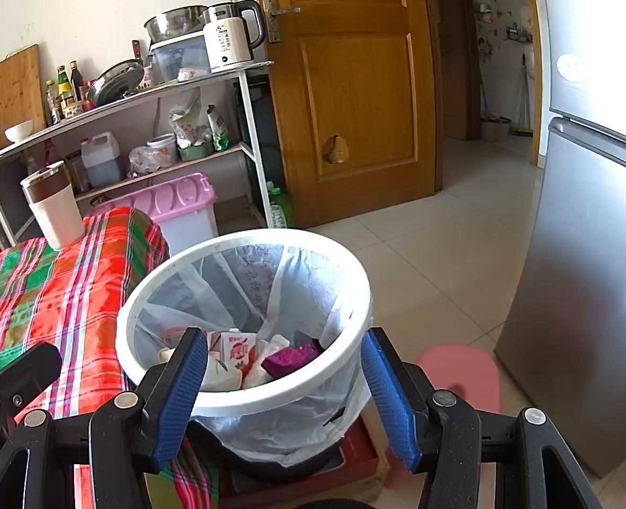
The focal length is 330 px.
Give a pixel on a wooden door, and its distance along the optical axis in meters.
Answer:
(336, 55), 1.098 meters

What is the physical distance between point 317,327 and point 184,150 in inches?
43.13

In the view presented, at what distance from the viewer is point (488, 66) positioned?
2313 millimetres

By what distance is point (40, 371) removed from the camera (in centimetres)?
9.5

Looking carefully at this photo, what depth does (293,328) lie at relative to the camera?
0.409 metres

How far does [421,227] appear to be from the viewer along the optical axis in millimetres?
1346

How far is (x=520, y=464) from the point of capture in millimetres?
56

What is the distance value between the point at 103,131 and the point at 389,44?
1.259 m

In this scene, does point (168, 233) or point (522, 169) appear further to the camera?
point (522, 169)

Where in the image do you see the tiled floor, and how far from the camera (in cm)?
(454, 236), 127.2 cm

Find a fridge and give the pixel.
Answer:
(614, 279)

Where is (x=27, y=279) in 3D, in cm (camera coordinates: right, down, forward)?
(-42.4, 3.8, 35.4)

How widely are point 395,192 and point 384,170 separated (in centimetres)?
12.8

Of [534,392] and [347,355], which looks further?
[534,392]

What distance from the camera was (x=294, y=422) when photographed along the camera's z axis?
23.0 cm

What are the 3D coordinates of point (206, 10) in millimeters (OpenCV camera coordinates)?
(-316, -780, 795)

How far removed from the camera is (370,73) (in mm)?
1179

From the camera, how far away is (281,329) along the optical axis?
1.375 feet

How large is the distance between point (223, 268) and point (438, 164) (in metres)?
1.423

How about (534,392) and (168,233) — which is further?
(168,233)
